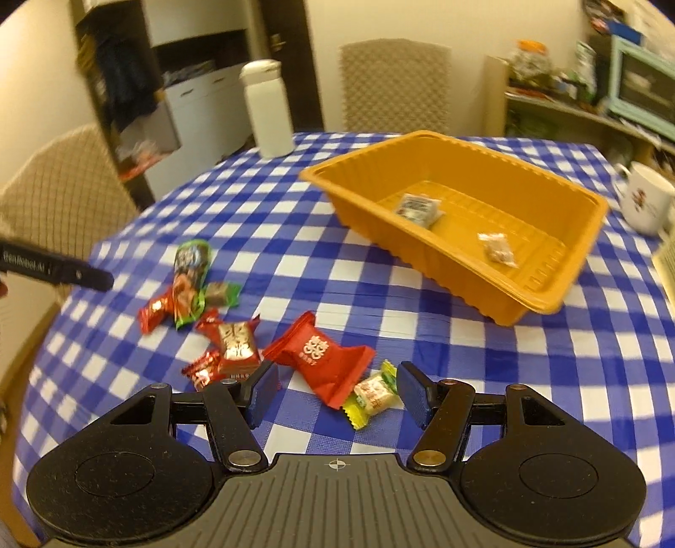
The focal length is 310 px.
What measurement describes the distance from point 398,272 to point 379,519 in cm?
25.5

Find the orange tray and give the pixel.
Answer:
(464, 270)

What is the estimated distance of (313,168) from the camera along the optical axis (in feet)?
1.062

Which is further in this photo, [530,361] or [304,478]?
[530,361]

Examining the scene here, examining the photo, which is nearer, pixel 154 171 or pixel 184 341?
pixel 184 341

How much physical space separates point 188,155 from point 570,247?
2.492 metres

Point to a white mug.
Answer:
[646,198]

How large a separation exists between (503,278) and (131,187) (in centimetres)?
233.9

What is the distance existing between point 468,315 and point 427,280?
0.166ft

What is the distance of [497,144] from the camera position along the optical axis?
0.508m

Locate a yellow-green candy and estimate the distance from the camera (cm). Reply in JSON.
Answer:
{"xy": [373, 394], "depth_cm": 19.7}

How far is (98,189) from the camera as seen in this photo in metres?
0.747

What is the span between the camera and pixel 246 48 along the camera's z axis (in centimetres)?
231.2

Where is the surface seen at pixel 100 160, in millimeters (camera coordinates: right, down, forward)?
(-750, -415, 724)

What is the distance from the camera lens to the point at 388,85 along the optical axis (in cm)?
101.3

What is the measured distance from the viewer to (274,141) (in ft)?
1.709

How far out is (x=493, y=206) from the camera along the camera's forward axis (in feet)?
1.143

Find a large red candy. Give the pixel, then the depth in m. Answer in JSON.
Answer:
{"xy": [321, 354], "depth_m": 0.206}

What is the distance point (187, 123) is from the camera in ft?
6.422

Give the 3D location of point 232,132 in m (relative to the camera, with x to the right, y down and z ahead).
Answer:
(-0.946, -1.448, 2.487)

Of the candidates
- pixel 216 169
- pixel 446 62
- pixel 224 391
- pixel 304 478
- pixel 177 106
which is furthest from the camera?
pixel 177 106
